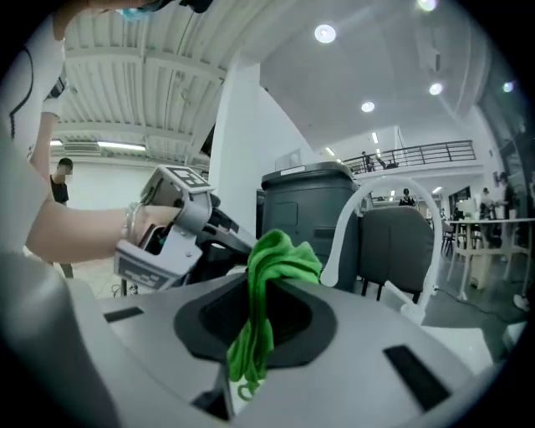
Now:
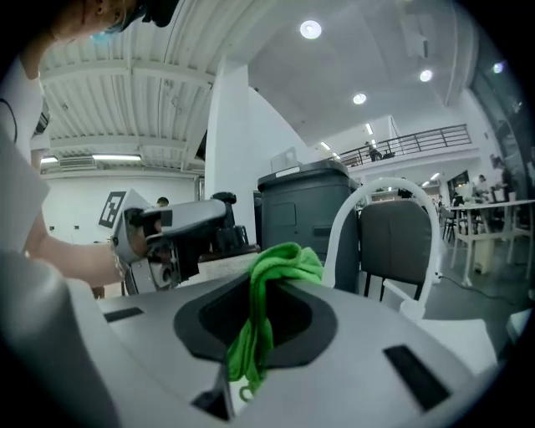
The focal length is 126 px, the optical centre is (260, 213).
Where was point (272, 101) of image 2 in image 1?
[280, 103]
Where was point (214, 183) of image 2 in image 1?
[218, 179]
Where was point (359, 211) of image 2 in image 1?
[360, 217]
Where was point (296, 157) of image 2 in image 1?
[300, 159]
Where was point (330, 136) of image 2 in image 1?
[335, 142]
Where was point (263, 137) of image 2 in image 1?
[269, 137]
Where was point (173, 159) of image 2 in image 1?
[178, 152]
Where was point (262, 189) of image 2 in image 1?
[265, 187]
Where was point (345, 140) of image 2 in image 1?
[350, 147]
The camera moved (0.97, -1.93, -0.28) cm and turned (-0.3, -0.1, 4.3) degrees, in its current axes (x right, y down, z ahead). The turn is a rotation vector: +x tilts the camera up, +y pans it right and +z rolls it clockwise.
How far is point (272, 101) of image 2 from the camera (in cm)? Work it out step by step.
Same point in image 1: (280, 103)
Lens distortion: too large to triangulate
Estimated depth ≈ 368.3 cm
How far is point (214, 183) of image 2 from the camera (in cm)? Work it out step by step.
Same point in image 1: (218, 179)
Lens distortion: small
With the camera's turn undone = (218, 179) rotated by (0.3, 0.1, -4.3) degrees = (216, 182)
Parallax in x = 216 − 214 = 2 px, too small to triangulate
Estimated depth ≈ 60.8 cm
